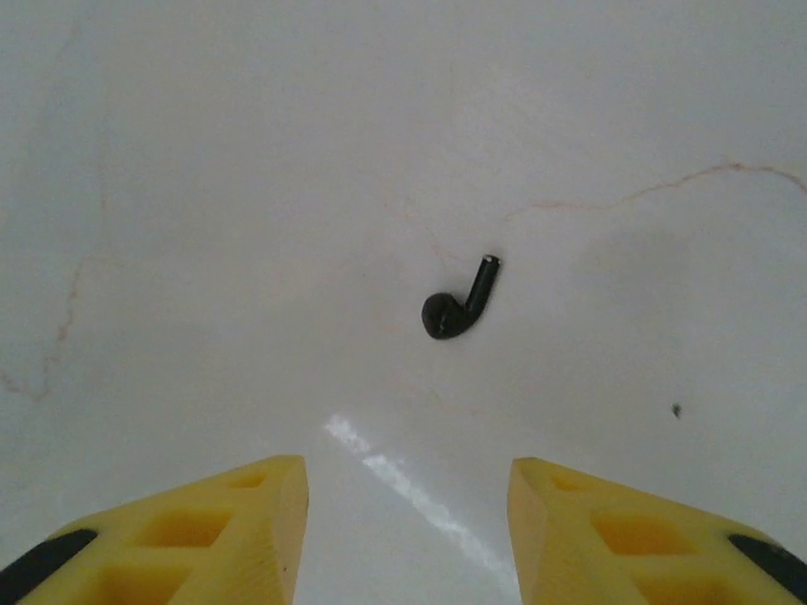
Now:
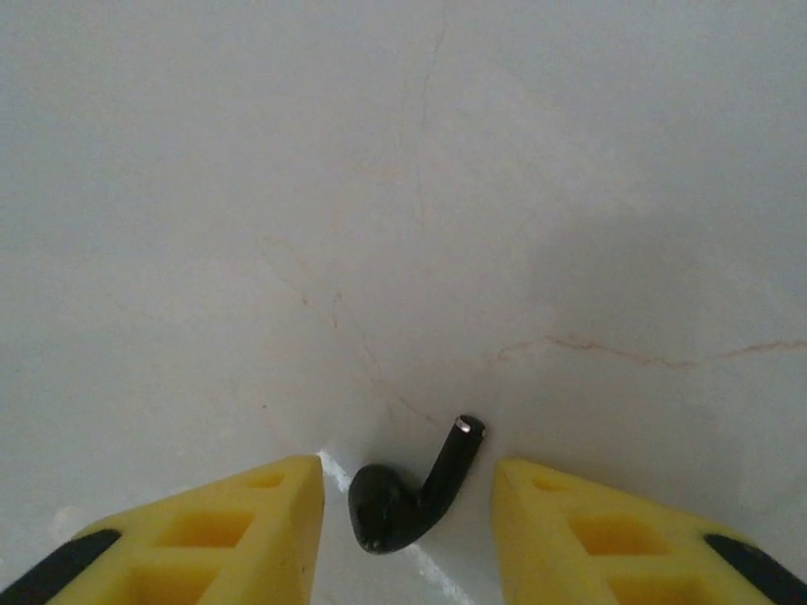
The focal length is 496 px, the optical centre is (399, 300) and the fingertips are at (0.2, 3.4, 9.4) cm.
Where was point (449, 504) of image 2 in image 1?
[483, 309]
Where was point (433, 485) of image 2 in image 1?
[472, 300]
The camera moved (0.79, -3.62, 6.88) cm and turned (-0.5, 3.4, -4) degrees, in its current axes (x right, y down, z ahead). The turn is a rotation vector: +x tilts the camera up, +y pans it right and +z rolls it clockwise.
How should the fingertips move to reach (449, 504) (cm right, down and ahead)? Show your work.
Same point in image 1: (483, 309)
Lens distortion: small
Corrected for the turn = (483, 309) rotated by (0.5, -3.4, 4) degrees = (452, 309)
Parallax in y = 309 - 504 = -195 px
Pixels from centre = 309 - 300 = 9 px
Depth = (focal length · move down - pixels from centre · move ahead) / parallax = (496 · (-3.62) - 9 · 6.88) / (-195) = (-1795.52 - 61.92) / (-195) = -1857.44 / (-195) = 9.5 cm
Right of the camera = (x - centre x) · depth / focal length = (449 - 399) · 9.5 / 496 = 1.0 cm
Down from the camera = (y - centre y) · depth / focal length = (504 - 300) · 9.5 / 496 = 3.9 cm
From the fingertips = (right, down, depth) - fingertips = (1.0, 3.9, 9.5) - (0.2, 3.4, 9.4) = (0.8, 0.5, 0.1) cm
If I closed now, would that point be between the fingertips? yes
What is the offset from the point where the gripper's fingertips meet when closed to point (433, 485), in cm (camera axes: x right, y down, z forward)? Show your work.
Same point in image 1: (472, 300)
Lens distortion: small
Corrected for the turn = (472, 300) rotated by (0.5, -3.4, 4) degrees = (442, 300)
Parallax in y = 300 - 485 = -185 px
Pixels from centre = 300 - 300 = 0 px
Depth = (focal length · move down - pixels from centre · move ahead) / parallax = (496 · (-3.62) - 0 · 6.88) / (-185) = (-1795.52 - 0) / (-185) = -1795.52 / (-185) = 9.7 cm
Right of the camera = (x - centre x) · depth / focal length = (433 - 399) · 9.7 / 496 = 0.7 cm
Down from the camera = (y - centre y) · depth / focal length = (485 - 300) · 9.7 / 496 = 3.6 cm
From the fingertips = (right, down, depth) - fingertips = (0.7, 3.6, 9.7) - (0.2, 3.4, 9.4) = (0.5, 0.2, 0.3) cm
If I closed now, would that point be between the fingertips? yes
